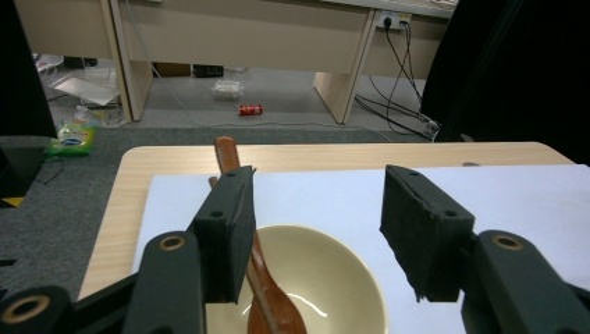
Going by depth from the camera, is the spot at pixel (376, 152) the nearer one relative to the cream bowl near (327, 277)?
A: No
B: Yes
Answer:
A: No
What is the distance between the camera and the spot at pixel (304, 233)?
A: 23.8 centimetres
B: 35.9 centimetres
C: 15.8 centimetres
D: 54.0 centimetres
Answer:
A: 23.8 centimetres
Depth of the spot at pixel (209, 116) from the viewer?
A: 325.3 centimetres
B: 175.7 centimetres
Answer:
B: 175.7 centimetres
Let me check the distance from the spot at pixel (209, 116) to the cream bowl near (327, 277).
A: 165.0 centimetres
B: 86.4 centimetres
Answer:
A: 165.0 centimetres
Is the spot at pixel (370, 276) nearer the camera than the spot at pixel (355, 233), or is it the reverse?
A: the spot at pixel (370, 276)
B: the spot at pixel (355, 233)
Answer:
A: the spot at pixel (370, 276)
